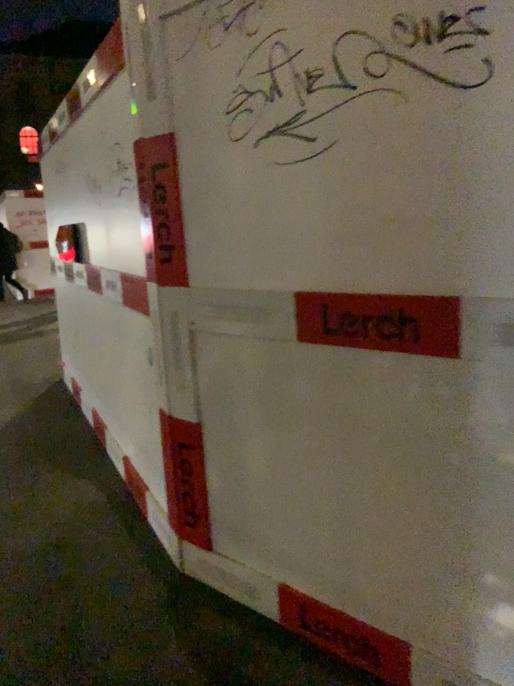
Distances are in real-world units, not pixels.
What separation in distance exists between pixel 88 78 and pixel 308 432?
81.2 inches

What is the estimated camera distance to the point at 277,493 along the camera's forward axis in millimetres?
2018

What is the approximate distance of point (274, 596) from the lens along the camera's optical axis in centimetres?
209

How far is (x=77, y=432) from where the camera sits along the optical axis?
4.11m

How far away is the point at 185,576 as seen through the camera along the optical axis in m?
2.40

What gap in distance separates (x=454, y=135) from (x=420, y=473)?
0.84 m

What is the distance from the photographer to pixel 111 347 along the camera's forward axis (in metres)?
3.30

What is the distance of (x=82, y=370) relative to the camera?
4.13 meters

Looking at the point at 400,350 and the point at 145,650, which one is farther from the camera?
the point at 145,650

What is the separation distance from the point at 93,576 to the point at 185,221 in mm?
1434

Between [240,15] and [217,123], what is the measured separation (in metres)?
0.31

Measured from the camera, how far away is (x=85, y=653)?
1987 millimetres

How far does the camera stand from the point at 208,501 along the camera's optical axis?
2.28m

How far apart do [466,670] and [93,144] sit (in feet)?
9.05

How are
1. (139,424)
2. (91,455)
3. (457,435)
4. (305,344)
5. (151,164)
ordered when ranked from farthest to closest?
(91,455)
(139,424)
(151,164)
(305,344)
(457,435)

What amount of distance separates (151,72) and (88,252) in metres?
1.60

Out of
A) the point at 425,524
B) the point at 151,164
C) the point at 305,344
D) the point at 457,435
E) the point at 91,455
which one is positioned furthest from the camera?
the point at 91,455

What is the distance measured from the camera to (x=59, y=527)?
283 centimetres

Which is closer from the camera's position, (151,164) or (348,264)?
(348,264)

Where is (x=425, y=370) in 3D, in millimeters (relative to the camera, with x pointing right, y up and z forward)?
(425, -68, 1544)

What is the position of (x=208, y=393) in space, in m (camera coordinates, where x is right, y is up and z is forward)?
(-0.17, -0.18, 2.16)

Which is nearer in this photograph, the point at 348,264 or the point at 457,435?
the point at 457,435

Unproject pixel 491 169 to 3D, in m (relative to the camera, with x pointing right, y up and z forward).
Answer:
(0.51, 0.38, 1.33)
